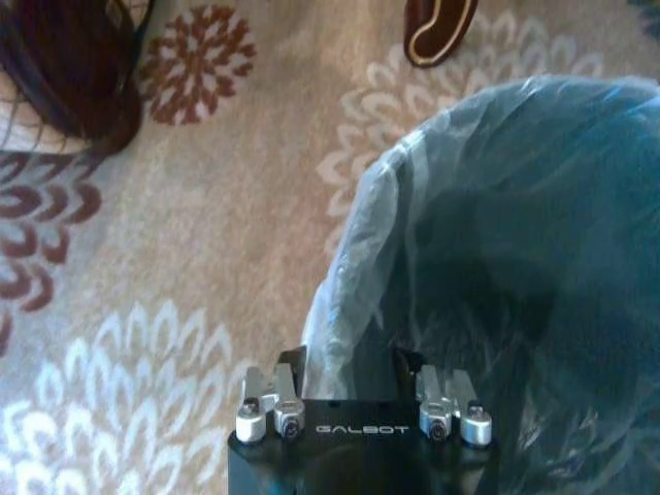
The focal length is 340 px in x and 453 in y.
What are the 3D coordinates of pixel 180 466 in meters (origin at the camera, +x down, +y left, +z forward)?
(0.191, 0.182, 0.383)

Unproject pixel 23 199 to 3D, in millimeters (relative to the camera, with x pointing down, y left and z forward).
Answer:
(-62, 521, 543)

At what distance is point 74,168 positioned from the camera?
0.551 metres

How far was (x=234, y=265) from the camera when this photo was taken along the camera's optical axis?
0.458 meters

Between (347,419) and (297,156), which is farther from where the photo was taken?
(297,156)

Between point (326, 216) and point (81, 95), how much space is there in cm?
36.5

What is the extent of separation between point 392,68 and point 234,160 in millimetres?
274

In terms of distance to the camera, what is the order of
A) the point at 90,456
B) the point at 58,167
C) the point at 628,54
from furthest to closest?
1. the point at 58,167
2. the point at 628,54
3. the point at 90,456

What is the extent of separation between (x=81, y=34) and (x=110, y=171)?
0.514 ft

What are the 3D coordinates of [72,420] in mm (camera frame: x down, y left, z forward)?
(164, 337, 416)

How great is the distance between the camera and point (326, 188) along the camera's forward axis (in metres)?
0.479

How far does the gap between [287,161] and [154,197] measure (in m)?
0.214

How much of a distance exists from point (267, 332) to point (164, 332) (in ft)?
0.469

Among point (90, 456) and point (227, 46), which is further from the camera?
point (227, 46)

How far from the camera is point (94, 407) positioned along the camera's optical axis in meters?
0.418

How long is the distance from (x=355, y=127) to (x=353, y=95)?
0.047 m

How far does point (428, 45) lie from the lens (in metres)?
0.498

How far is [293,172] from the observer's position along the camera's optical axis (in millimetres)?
495

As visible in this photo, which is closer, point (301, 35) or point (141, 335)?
point (141, 335)

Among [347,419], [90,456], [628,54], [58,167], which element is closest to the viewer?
[347,419]

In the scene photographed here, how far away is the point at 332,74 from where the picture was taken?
542mm

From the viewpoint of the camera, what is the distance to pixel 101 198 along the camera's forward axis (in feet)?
1.722

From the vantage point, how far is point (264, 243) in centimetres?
46.3
